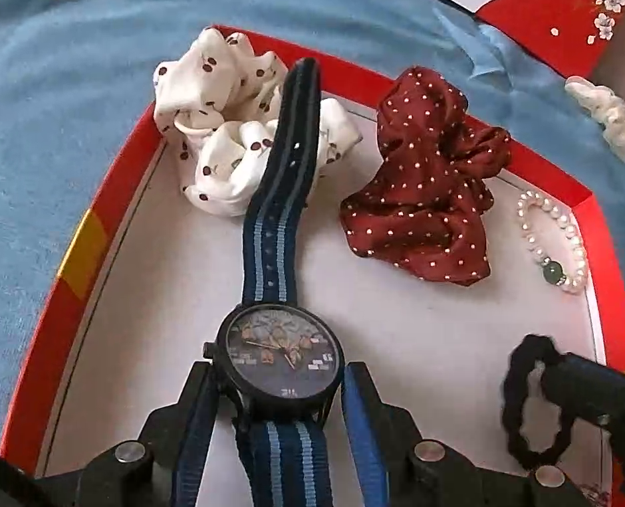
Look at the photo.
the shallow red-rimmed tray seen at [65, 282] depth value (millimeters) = 104
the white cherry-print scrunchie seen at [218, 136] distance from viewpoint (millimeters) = 133
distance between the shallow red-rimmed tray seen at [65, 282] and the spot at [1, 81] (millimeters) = 147
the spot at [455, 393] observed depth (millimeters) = 151
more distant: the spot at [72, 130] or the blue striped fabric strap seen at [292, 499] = spot at [72, 130]
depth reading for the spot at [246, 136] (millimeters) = 136
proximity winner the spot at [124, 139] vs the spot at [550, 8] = spot at [124, 139]
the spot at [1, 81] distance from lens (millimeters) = 157
